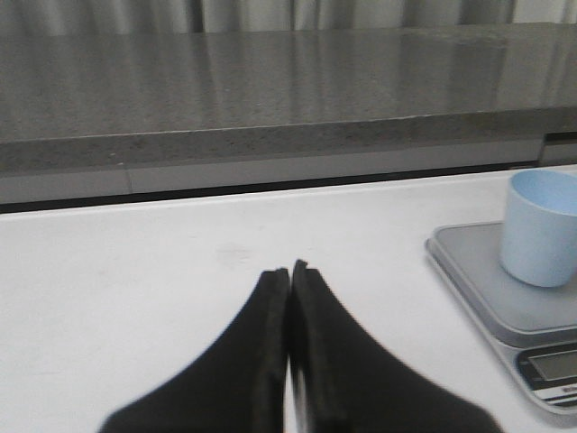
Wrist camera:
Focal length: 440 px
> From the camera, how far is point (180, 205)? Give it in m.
0.571 m
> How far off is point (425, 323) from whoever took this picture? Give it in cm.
39.9 cm
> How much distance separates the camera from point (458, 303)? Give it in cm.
42.0 cm
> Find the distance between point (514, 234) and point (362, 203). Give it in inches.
8.8 in
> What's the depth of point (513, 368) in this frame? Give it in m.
0.335 m
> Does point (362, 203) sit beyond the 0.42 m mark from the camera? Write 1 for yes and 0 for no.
1
